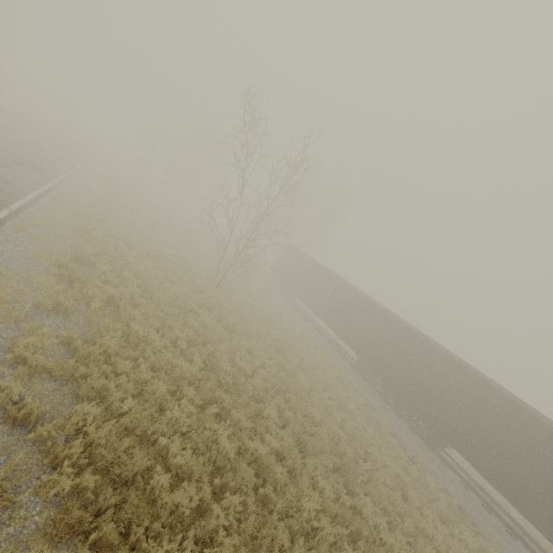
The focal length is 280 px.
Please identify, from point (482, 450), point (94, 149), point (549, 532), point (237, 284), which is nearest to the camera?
point (549, 532)

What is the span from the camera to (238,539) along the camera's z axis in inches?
208

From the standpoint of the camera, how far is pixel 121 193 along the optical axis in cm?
2441

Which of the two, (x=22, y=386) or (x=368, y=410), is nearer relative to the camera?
(x=22, y=386)

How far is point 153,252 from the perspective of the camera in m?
16.0

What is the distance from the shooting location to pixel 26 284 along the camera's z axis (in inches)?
298

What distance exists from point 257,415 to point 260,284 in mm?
18463

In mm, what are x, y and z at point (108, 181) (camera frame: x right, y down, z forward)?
(-15594, -8779, 25656)

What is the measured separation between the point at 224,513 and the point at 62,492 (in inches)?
112

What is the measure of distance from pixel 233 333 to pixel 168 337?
152 inches

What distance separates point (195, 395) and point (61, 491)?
4334mm

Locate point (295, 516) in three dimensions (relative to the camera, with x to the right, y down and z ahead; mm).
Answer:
(448, 5522, 6367)

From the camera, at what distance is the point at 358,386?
17.2 m

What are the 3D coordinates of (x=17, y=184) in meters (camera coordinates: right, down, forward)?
(-11.68, -4.15, 12.48)

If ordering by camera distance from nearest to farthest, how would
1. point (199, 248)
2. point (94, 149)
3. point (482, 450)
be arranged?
point (482, 450)
point (199, 248)
point (94, 149)

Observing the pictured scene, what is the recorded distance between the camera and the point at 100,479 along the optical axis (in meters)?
4.83

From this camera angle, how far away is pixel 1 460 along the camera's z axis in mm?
4094

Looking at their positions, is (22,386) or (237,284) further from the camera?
(237,284)

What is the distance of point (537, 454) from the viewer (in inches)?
466

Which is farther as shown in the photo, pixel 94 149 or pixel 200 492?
pixel 94 149

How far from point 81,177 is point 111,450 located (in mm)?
23404

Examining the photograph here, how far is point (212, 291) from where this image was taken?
53.8 feet
